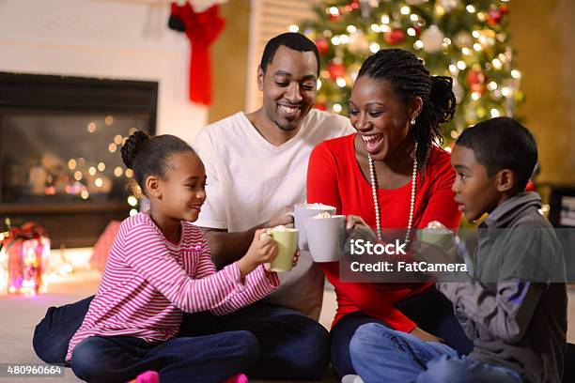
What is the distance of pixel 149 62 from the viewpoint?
432 cm

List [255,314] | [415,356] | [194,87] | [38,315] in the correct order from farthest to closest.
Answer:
[194,87] > [38,315] > [255,314] > [415,356]

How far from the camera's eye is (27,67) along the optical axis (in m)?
3.99

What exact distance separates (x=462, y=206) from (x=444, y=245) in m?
0.13

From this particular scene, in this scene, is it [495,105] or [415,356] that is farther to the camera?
[495,105]

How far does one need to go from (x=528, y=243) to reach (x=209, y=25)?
302 centimetres

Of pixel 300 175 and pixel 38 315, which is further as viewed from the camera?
pixel 38 315

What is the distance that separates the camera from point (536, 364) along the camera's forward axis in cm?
171

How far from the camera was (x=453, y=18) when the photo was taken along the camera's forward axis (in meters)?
4.60

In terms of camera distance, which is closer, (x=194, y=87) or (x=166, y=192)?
(x=166, y=192)

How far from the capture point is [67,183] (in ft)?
14.2

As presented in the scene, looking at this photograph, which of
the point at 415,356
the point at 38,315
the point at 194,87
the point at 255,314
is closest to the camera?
the point at 415,356

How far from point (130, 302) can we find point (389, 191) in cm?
78

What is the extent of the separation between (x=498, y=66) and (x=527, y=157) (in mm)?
3109

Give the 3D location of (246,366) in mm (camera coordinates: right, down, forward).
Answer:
(-107, 457, 2070)

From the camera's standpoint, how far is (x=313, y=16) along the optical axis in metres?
5.06

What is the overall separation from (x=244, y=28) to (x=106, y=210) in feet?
4.53

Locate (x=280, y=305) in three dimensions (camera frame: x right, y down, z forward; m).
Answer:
(-0.02, 0.36, 2.47)

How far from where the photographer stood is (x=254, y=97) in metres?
4.80

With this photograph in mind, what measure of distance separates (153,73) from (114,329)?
2.51 meters

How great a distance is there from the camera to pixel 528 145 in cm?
181

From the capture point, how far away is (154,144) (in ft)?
6.99

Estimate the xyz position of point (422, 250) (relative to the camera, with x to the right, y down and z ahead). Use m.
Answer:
(0.34, 0.15, 2.03)
